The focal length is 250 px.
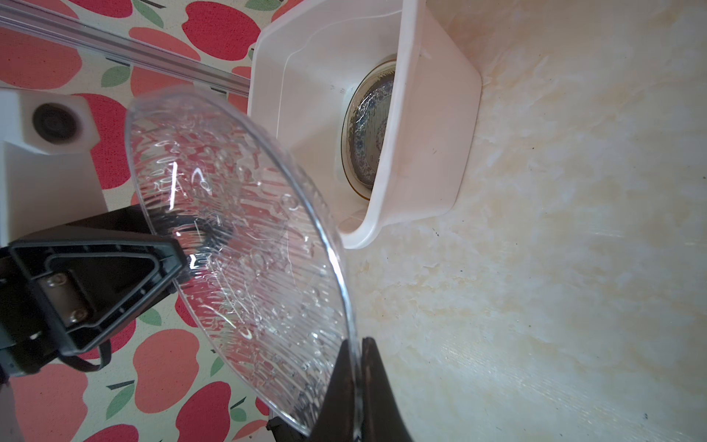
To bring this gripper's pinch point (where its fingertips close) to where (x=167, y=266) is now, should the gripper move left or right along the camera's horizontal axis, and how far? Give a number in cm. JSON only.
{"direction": "left", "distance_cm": 10.2}

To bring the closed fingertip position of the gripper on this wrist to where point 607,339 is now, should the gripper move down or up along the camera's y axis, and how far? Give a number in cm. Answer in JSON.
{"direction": "down", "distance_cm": 6.1}

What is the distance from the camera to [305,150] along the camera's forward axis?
0.484 metres

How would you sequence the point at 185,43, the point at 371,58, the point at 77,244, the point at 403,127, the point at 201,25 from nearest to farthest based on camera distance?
the point at 77,244, the point at 403,127, the point at 371,58, the point at 201,25, the point at 185,43

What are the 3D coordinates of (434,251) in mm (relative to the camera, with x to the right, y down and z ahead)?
(113, 55, 360)

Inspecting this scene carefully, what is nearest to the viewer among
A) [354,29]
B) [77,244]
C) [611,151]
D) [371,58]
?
[77,244]

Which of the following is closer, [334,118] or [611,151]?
[611,151]

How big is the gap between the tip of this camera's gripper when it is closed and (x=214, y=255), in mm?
119

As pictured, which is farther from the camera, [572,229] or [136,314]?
[572,229]

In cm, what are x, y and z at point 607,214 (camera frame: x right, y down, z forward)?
(23.1, 0.4, 22.8)

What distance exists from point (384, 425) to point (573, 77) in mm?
328

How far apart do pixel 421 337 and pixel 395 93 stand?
1.088 feet

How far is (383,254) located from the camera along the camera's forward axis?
1.418 ft

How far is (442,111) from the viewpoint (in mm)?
247

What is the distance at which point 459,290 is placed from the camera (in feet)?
1.089

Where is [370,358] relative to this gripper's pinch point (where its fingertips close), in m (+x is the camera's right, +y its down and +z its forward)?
(0.005, -0.006, -0.015)

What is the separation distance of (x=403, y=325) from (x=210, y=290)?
315mm

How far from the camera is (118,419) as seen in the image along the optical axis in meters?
0.555

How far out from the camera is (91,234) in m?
0.129

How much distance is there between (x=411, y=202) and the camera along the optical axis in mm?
253

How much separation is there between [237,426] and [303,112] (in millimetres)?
855

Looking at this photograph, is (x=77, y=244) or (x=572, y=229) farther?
(x=572, y=229)

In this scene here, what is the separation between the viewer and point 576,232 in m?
0.244

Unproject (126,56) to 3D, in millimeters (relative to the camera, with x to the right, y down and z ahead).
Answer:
(-510, -318, 544)

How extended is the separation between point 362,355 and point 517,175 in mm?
282

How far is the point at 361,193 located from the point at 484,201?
168 mm

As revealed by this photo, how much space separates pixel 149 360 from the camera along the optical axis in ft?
1.930
